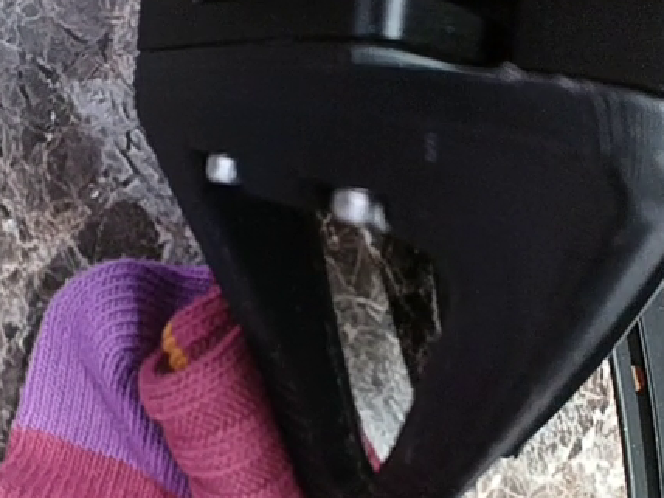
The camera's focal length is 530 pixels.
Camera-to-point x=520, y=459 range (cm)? 12.5
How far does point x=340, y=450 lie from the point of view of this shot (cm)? 7.6
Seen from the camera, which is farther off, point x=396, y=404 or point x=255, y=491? point x=396, y=404
